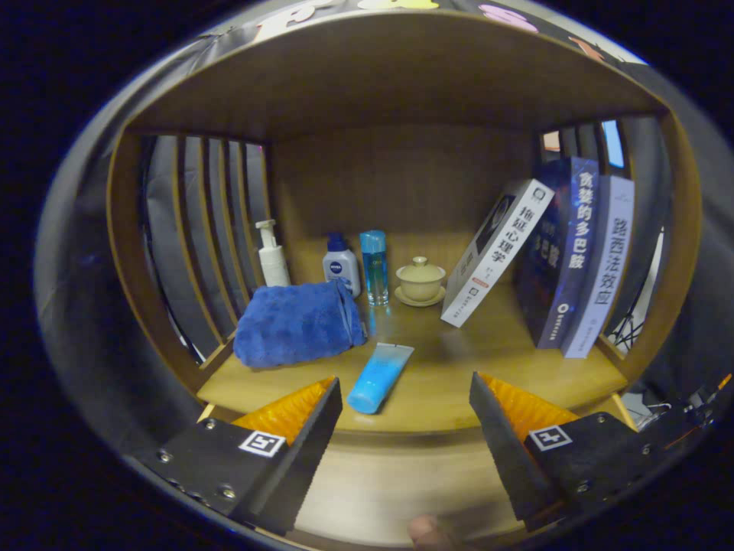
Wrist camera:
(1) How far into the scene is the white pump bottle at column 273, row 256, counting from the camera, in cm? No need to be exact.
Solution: That's 42 centimeters.
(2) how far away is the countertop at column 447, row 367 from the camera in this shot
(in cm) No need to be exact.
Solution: Estimated at 27 centimeters.
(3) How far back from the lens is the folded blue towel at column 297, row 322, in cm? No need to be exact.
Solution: I'd say 30 centimeters.
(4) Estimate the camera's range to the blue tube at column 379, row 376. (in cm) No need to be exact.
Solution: It's about 24 centimeters away.
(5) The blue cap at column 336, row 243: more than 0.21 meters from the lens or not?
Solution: Yes.
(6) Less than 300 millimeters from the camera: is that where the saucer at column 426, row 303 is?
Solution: No.
